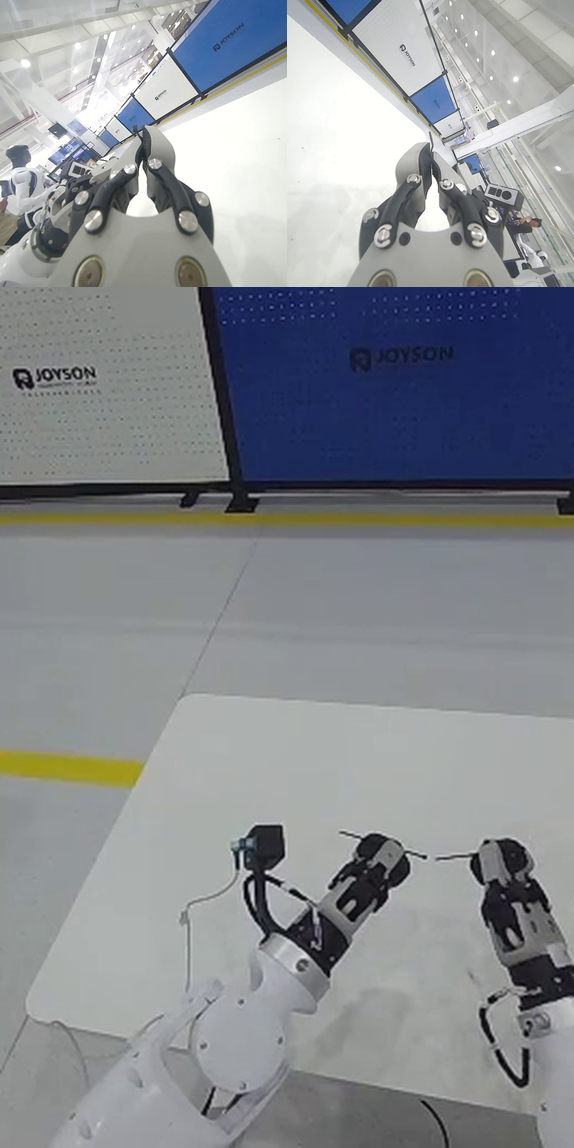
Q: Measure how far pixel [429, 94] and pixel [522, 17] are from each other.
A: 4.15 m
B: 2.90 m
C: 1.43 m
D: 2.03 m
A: B
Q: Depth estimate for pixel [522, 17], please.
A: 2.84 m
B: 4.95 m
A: A
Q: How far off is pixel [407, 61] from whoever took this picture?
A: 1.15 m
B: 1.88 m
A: B
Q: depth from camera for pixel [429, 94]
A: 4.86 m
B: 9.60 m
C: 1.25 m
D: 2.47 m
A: D
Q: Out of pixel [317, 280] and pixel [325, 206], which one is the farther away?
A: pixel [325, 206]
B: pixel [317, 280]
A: A
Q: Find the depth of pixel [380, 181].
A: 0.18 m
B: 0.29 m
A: B
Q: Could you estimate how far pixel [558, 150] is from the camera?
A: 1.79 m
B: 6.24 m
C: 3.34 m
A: C
